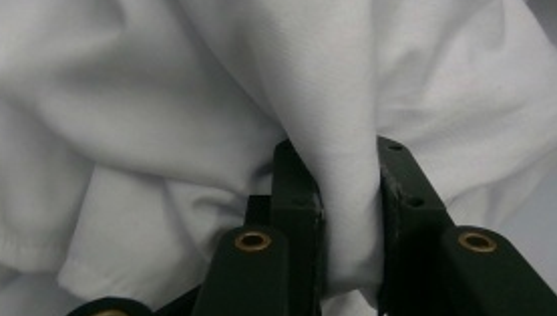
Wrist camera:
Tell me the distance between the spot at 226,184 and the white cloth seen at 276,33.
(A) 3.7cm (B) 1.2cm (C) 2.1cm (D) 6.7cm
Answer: (A) 3.7cm
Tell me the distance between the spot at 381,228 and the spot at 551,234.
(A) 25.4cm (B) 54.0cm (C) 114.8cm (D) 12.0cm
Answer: (D) 12.0cm
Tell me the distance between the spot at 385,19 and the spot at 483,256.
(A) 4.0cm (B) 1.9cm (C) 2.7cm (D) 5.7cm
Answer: (D) 5.7cm
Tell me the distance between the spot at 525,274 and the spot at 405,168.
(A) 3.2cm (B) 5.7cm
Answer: (A) 3.2cm
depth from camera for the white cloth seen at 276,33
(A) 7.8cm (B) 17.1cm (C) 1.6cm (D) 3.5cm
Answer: (A) 7.8cm
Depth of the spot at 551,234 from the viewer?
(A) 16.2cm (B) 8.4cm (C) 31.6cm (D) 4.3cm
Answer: (A) 16.2cm
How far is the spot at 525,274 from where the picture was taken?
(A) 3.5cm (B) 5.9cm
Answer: (B) 5.9cm
